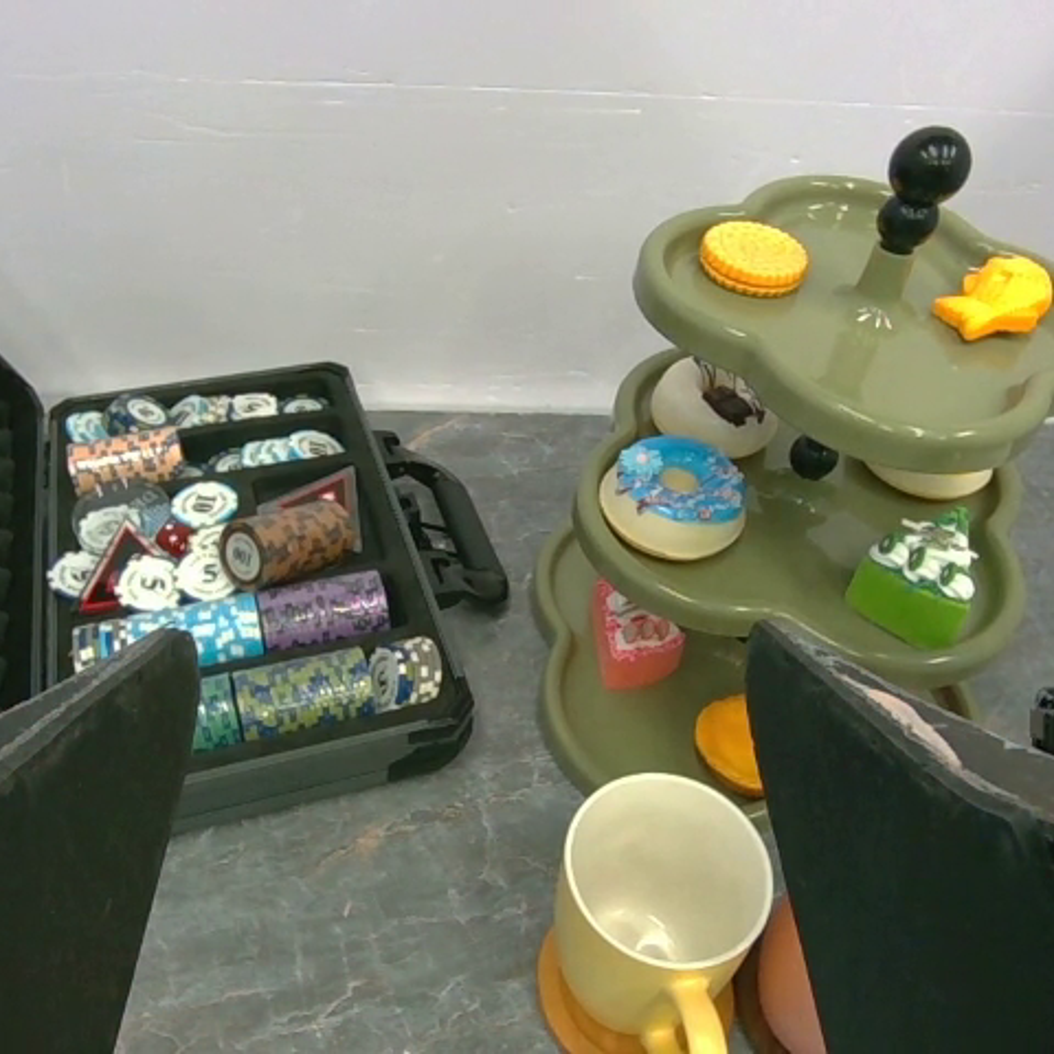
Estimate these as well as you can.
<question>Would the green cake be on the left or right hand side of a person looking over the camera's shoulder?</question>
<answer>right</answer>
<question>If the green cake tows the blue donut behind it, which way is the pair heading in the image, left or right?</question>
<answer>right</answer>
